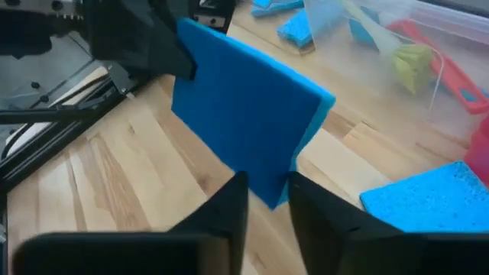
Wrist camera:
Cutting away the image from the top down, is the yellow-green brush at (409, 72) gone before the blue sponge at (435, 202)?
[A] yes
[B] no
A
Hand placement for shoving the blue sponge at (435, 202) away from the gripper: right or left side of it, from the camera's view?
[A] left
[B] right
A
Pulling the blue sponge at (435, 202) to centre it in the picture: is the leading edge its right or left side?
[A] right
[B] left
B
If this photo were mirrored side-to-side, on which side of centre would the yellow-green brush at (409, 72) be: left or right?
[A] right
[B] left
B
